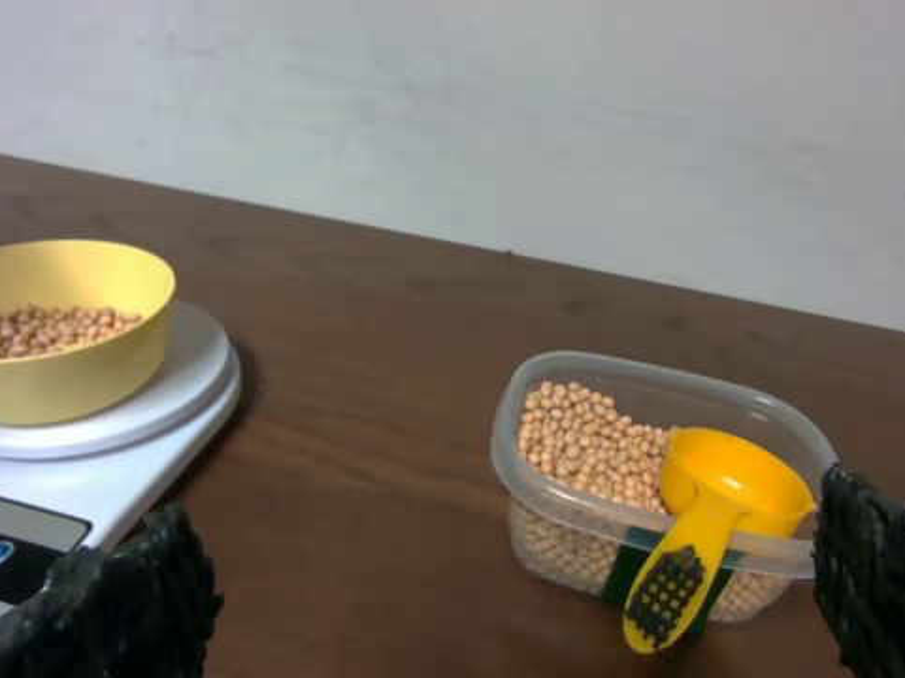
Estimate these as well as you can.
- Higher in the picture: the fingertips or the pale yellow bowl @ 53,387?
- the pale yellow bowl @ 53,387
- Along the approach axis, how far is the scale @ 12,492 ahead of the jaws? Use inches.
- about 5.5 in
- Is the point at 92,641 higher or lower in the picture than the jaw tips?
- lower
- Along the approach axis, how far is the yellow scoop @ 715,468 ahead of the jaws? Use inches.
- about 6.5 in
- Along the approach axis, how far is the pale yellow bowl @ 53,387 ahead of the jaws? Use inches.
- about 6.1 in
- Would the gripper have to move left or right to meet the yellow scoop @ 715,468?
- right
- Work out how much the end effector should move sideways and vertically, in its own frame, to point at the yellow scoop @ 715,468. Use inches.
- right by 4.1 in / down by 4.1 in
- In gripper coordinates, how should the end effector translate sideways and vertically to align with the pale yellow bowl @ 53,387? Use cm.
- left by 18.9 cm / down by 5.8 cm
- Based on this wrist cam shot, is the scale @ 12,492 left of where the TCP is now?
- yes
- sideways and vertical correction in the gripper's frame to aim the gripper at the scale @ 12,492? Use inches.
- left by 8.3 in / down by 4.0 in
